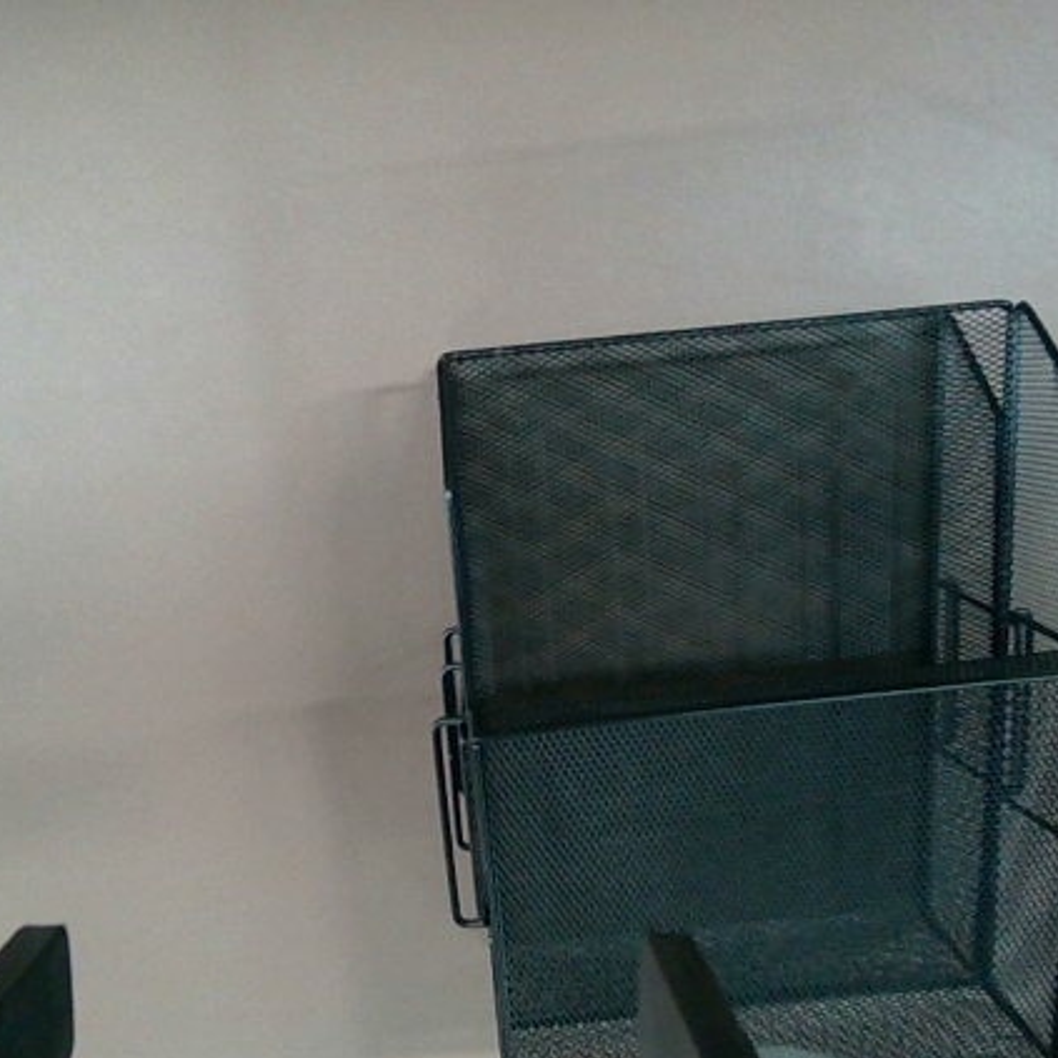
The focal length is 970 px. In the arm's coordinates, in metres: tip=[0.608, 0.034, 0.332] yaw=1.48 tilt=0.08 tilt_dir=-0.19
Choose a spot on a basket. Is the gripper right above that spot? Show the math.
Basket: pixel (786, 701)
Going straight down, the gripper lands at: (405, 595)
Gap right in the image ≈ 0.136 m
Gap up in the image ≈ -0.010 m
Image right, in the arm's axes = (cos(yaw), sin(yaw)) = (cos(1.48), sin(1.48)) = (0.091, 0.996)
Image up, in the arm's axes = (-sin(yaw), cos(yaw)) = (-0.996, 0.091)
Move = gap right × image right + gap up × image up = 0.136 × (0.091, 0.996) + (-0.010) × (-0.996, 0.091) = (0.022, 0.135) m
Target = tip + move = (0.608, 0.034) + (0.022, 0.135) = (0.630, 0.169) m
Length of the move = √(0.022² + 0.135²) = 0.137 m
Lined up (within 0.02 m)? 0.137 ≥ 0.02, so no
